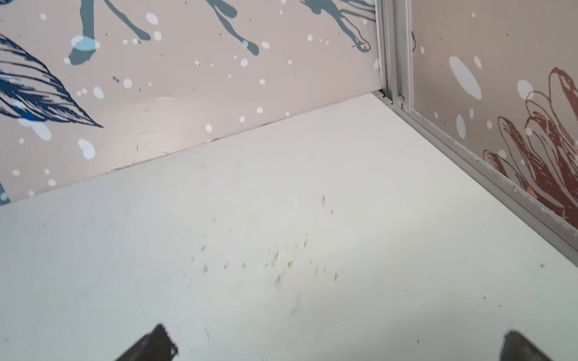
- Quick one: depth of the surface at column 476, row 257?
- Maybe 24.7 cm.
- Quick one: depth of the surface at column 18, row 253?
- Maybe 35.2 cm.
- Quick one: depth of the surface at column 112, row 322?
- Maybe 26.7 cm.
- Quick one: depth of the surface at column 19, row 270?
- Maybe 33.5 cm.
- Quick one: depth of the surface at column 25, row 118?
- Maybe 47.4 cm.
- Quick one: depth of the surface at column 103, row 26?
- Maybe 43.8 cm.
